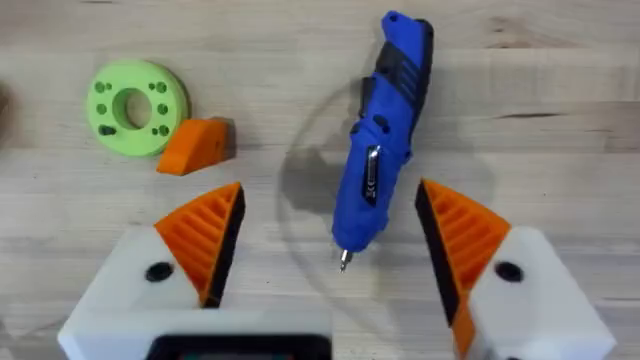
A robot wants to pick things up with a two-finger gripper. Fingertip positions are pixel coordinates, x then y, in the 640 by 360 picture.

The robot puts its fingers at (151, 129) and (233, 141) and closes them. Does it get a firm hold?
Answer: Yes

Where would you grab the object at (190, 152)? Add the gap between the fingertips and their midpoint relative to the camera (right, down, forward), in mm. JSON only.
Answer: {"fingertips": [[154, 126], [227, 170]], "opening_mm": 68, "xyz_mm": [-107, -21, 294]}

